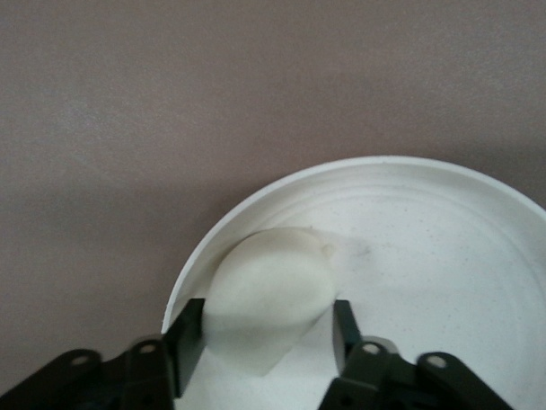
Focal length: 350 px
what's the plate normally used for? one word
Serving

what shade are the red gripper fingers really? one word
Black

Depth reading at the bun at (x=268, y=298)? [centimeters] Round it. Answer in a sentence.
The bun at (x=268, y=298) sits about 14 centimeters away.

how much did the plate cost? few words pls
can't tell from the photo

